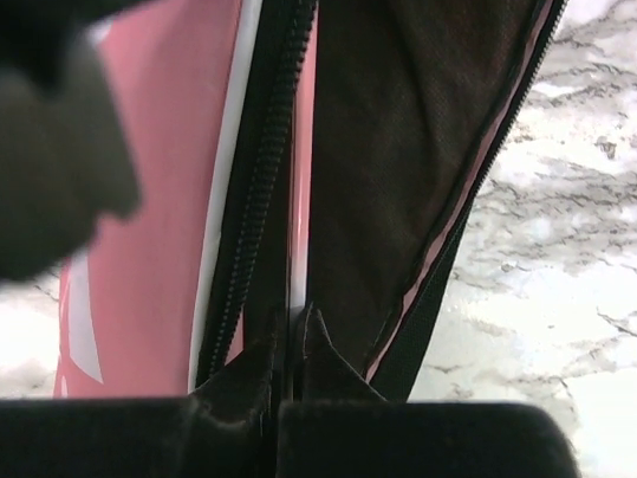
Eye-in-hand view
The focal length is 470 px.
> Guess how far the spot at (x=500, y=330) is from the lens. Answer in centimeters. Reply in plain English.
Somewhere near 23.2 centimetres.
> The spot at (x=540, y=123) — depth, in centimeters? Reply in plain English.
Somewhere near 21.5 centimetres.
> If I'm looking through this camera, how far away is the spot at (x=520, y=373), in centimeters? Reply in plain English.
Approximately 23.4 centimetres.
